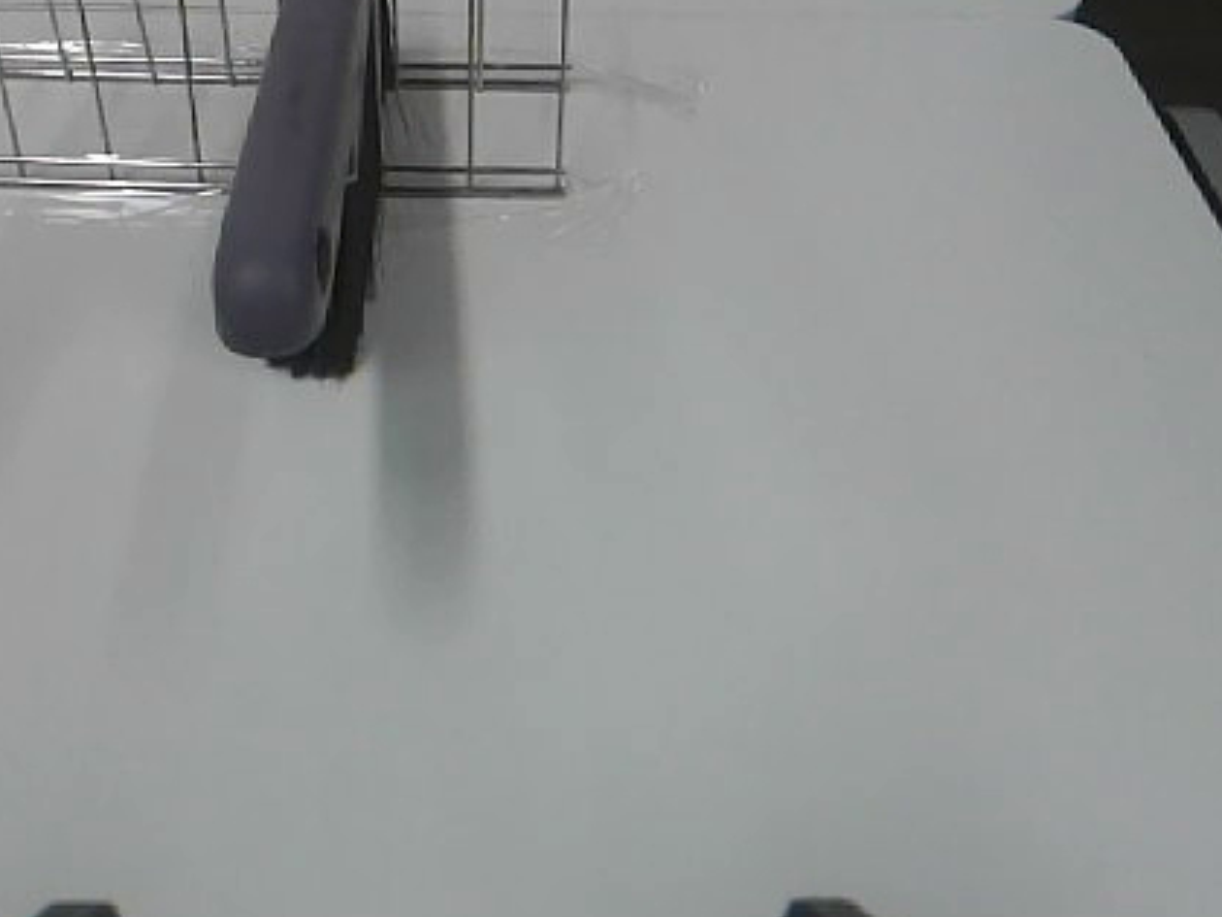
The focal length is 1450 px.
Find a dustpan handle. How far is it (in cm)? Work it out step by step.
Location: (274, 266)
Edge pixels: (240, 157), (346, 176)
Apparent size = sqrt((346 - 240)^2 + (176 - 157)^2) = 108 px
Physical size ≈ 2.8 cm
Depth = focal length * physical size / apparent size = 1450 * 2.8 / 108 = 37.6 cm
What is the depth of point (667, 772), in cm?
42.3
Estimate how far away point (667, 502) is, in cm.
48.9
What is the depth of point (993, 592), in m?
0.47
